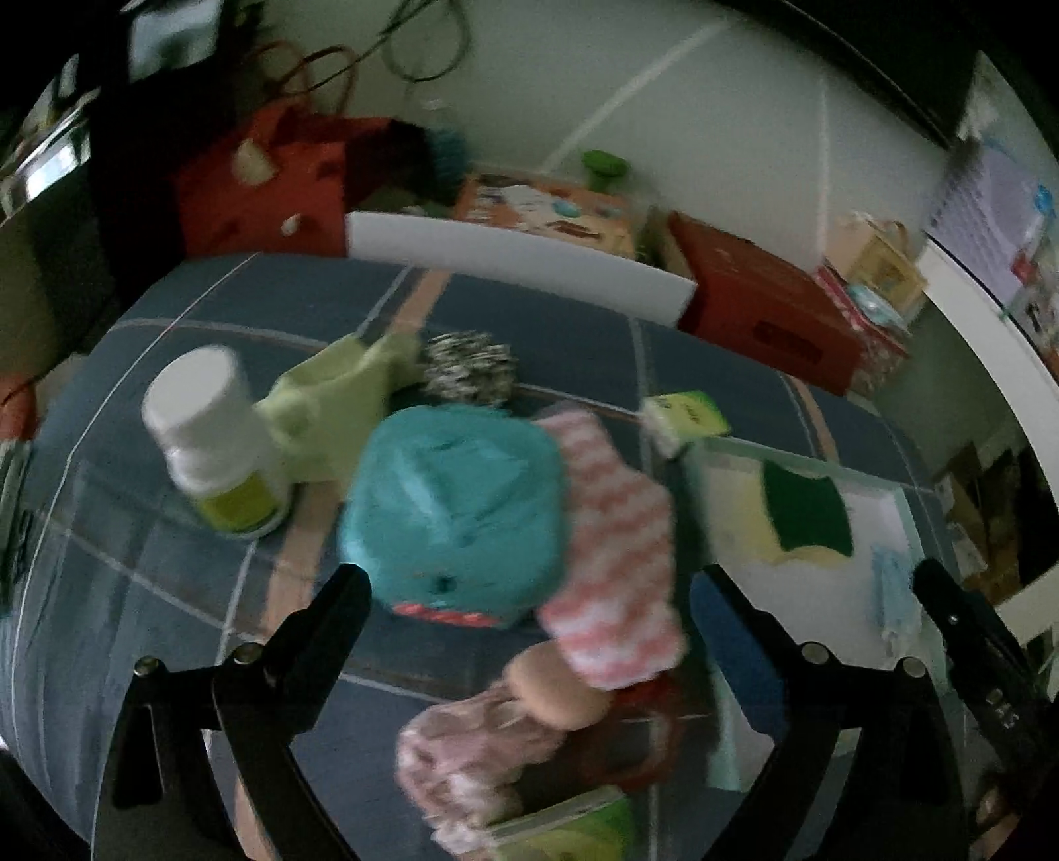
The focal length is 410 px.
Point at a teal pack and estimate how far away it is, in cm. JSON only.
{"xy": [454, 518], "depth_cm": 13.5}
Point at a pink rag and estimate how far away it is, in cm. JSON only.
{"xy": [612, 620], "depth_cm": 14.0}
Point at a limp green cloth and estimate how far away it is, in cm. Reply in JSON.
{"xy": [322, 410], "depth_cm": 20.3}
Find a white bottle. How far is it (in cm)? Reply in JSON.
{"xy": [196, 410], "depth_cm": 12.1}
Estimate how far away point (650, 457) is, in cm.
28.2
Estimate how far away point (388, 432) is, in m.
0.154
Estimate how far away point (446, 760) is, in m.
0.127
